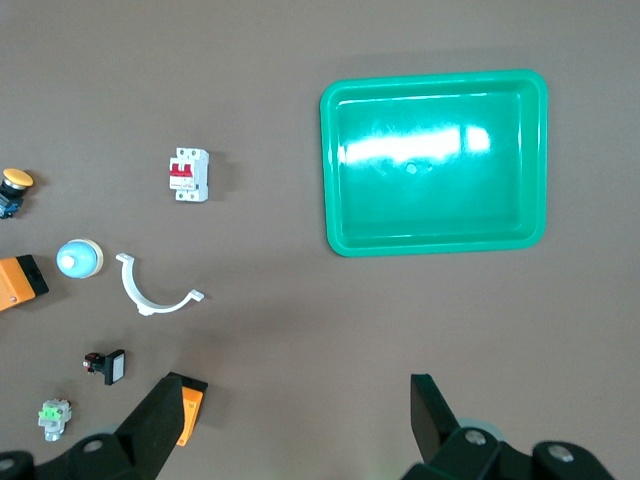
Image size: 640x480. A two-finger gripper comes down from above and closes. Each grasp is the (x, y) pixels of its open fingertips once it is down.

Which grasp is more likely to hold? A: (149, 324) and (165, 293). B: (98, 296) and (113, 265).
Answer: A

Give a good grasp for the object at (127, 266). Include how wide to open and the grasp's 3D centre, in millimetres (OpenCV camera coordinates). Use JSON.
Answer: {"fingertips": [[150, 283], [154, 325]], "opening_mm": 71, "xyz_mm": [-282, 105, 641]}

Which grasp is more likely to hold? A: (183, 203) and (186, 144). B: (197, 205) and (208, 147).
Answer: A

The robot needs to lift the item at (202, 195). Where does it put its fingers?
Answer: [[187, 203], [194, 145]]

